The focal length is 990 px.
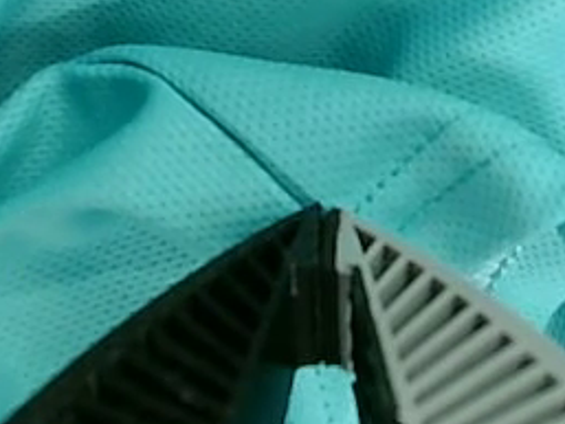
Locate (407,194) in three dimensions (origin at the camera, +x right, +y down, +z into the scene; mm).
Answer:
(17, -2, 133)

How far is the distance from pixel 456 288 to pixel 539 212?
2.8cm

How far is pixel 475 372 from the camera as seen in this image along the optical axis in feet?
0.315

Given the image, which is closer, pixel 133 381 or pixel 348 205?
pixel 133 381

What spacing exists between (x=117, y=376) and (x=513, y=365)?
0.038m

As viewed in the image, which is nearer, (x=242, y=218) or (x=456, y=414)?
(x=456, y=414)

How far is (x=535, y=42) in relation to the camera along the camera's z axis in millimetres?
131

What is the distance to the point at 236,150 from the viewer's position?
0.436 ft

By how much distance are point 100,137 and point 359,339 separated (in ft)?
0.166

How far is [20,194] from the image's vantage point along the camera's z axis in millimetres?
138

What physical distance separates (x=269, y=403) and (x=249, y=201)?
0.031 m

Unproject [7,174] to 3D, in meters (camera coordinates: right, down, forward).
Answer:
(-0.037, -0.005, 0.140)

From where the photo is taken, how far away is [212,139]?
133 millimetres

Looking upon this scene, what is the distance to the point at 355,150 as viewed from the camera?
5.16 inches

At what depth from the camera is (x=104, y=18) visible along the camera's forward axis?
0.142 m

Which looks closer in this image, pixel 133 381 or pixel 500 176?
pixel 133 381

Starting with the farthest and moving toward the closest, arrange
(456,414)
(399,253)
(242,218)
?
(242,218) > (399,253) > (456,414)

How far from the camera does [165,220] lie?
134 millimetres

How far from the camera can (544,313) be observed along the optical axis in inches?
5.88

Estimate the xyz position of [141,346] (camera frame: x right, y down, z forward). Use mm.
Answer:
(-14, 13, 104)

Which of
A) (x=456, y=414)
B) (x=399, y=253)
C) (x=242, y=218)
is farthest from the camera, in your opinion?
(x=242, y=218)

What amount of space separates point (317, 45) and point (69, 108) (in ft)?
0.117

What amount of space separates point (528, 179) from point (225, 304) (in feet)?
0.143
